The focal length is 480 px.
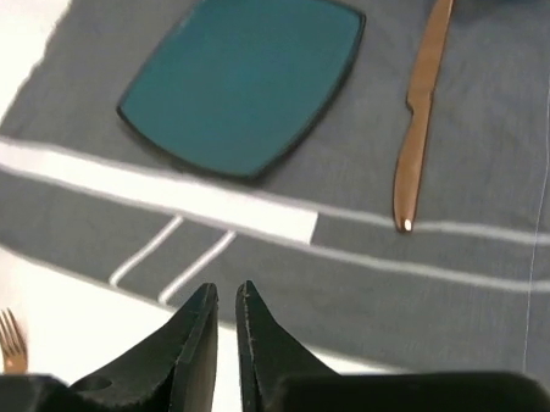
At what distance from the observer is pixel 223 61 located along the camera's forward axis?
426 millimetres

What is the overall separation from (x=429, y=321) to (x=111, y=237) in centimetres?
25.4

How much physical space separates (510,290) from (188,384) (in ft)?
0.844

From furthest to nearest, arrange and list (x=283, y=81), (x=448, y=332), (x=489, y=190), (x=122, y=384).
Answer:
(x=283, y=81), (x=489, y=190), (x=448, y=332), (x=122, y=384)

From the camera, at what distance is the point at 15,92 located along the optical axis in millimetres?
528

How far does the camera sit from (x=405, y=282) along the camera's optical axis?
31.2 cm

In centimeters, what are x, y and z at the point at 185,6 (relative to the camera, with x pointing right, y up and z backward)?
(-8.9, 19.8, -48.5)

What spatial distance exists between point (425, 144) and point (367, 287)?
0.359 ft

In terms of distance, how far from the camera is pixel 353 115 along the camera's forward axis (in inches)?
14.69

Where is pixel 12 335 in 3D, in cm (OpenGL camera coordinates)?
(-22.2, -11.0, -38.7)

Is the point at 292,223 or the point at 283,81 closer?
the point at 292,223

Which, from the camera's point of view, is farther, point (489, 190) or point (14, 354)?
point (14, 354)

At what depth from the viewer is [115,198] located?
1.350 ft

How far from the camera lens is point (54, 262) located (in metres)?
0.403

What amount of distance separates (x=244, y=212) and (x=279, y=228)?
0.032 metres

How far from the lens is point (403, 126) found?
1.176ft

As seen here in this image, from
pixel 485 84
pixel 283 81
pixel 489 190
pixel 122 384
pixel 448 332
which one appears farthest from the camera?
pixel 283 81

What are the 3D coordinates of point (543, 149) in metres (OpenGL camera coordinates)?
(0.172, 0.036, -0.321)

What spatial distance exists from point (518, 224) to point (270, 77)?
0.712 feet

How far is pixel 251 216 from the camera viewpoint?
36.5 centimetres

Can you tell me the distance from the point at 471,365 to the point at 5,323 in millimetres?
365

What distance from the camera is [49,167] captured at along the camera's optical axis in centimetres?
45.1
